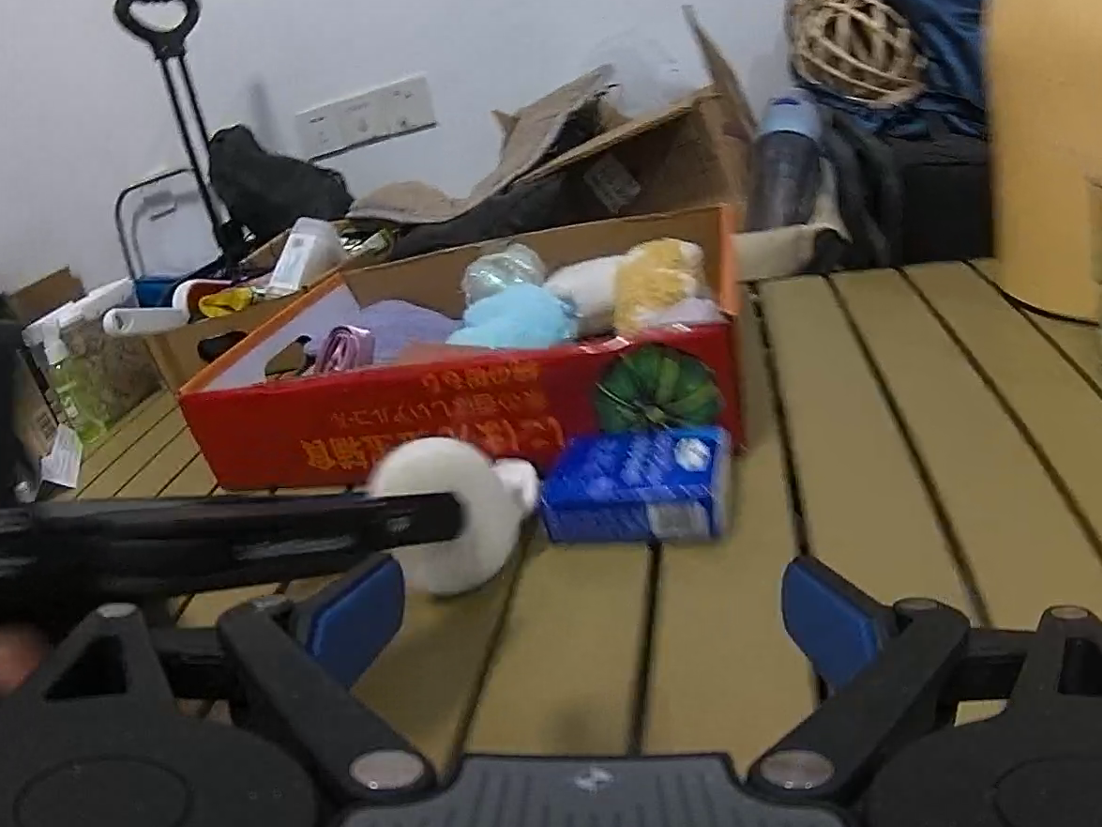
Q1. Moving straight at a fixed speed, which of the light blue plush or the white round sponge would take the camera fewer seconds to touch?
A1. the white round sponge

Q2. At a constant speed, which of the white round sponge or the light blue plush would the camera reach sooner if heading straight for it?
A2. the white round sponge

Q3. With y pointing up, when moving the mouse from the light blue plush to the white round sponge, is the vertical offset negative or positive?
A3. negative

